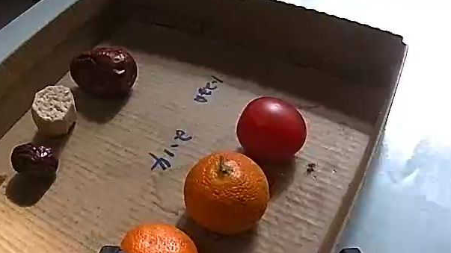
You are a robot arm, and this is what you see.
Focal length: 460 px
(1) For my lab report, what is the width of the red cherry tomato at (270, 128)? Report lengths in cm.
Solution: 3.2 centimetres.
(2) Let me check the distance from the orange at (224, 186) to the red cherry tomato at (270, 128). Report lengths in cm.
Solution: 4.0 centimetres.
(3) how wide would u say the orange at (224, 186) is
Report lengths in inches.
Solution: 1.4 inches.
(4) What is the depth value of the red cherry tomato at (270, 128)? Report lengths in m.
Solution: 0.207 metres.
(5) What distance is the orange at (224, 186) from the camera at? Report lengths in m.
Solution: 0.181 metres.
